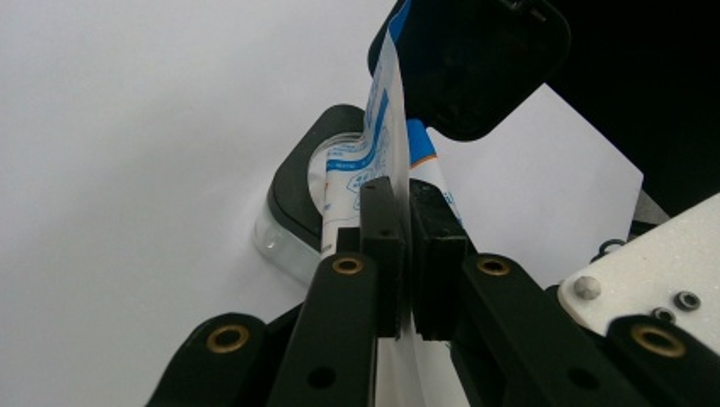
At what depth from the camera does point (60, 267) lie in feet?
0.611

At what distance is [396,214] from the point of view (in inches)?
3.57

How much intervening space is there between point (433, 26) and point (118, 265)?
20.1 centimetres

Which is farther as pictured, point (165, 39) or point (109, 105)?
point (165, 39)

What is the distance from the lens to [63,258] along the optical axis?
18.8 cm

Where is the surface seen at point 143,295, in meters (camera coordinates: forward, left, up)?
(0.195, 0.115, -0.050)

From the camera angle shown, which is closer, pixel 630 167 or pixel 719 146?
pixel 630 167

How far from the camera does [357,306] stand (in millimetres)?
64

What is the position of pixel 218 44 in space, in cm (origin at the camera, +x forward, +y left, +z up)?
(27.2, 10.4, 11.8)

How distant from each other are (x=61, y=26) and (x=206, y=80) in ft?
0.298

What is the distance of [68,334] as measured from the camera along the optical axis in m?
0.177

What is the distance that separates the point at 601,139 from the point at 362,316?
1.494ft

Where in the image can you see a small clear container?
(292, 214)

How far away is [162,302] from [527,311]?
0.194 metres

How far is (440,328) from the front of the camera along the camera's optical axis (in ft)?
0.276

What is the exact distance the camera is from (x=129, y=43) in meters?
0.247

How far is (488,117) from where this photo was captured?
0.180m

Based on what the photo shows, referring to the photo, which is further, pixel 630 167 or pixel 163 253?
pixel 630 167
